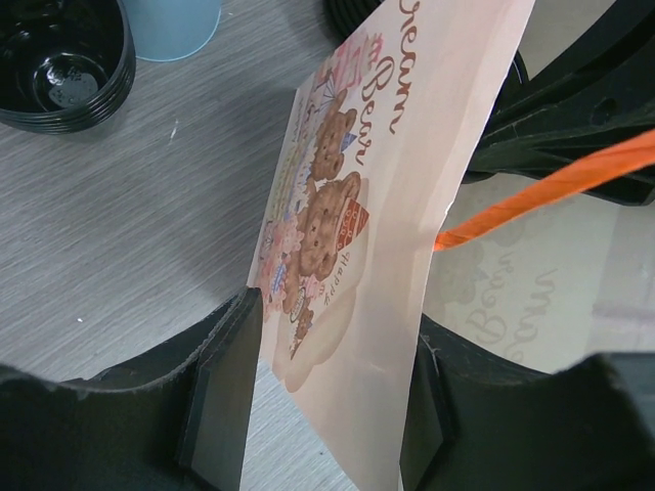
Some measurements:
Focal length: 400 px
Input: So is the point at (217,430) further from the camera than 0.05 meters, would you say? Return a boolean.
Output: true
Input: Does the point at (227,113) sit beyond the 0.7 meters mark from the camera? Return a boolean.
Output: false
Input: Tell me the distance from the camera to the point at (25,144). Measure in m. Digits only.
Output: 0.28
Input: From the camera's point of view, which is nearer: the point at (469,351) or the point at (33,399)?
Output: point at (33,399)
